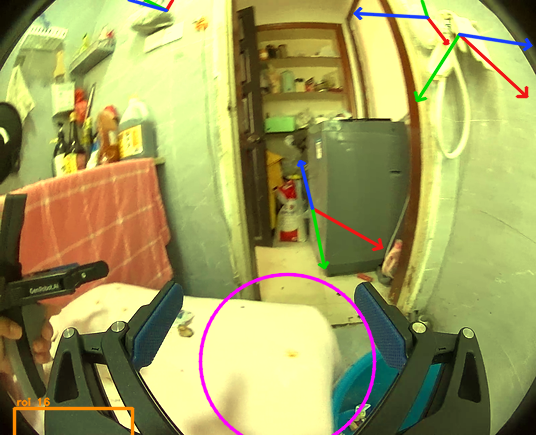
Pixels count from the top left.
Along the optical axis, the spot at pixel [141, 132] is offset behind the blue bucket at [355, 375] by 31.2 cm.
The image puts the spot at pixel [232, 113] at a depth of 58.8 cm.
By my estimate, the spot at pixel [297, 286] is 108.2 cm from the camera.
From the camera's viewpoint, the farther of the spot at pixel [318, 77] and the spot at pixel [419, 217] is the spot at pixel [318, 77].
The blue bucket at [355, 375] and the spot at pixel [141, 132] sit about 79.8 cm from each other.
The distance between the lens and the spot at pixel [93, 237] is 33.9 cm.
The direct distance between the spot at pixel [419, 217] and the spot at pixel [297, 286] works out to 71.9 cm.
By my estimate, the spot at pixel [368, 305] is 8.7 cm from the camera.
